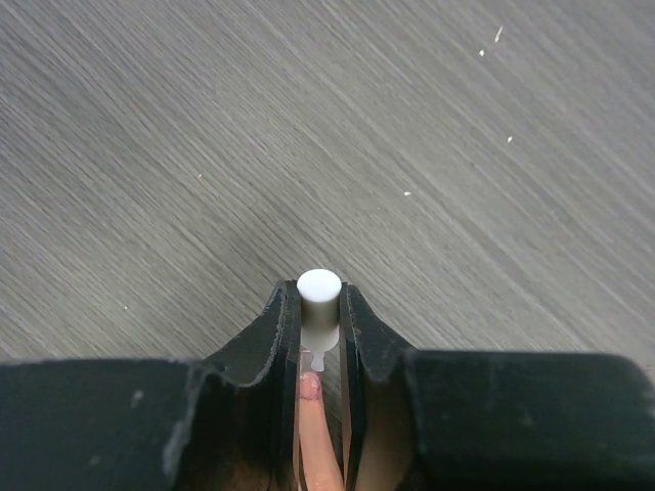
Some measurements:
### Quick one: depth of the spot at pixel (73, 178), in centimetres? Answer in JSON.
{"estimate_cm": 20.1}

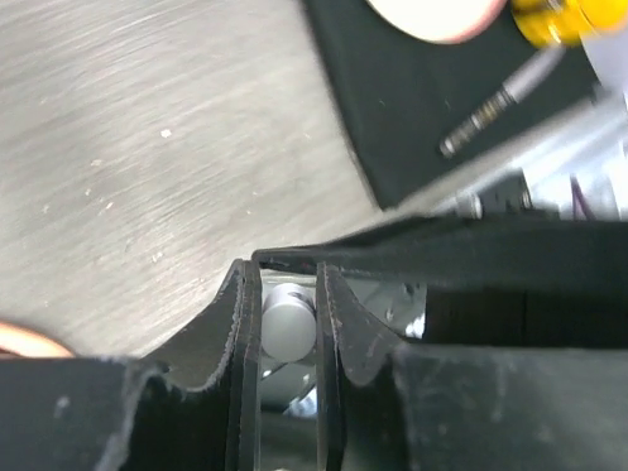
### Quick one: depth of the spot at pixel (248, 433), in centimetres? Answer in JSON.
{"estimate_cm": 7.9}

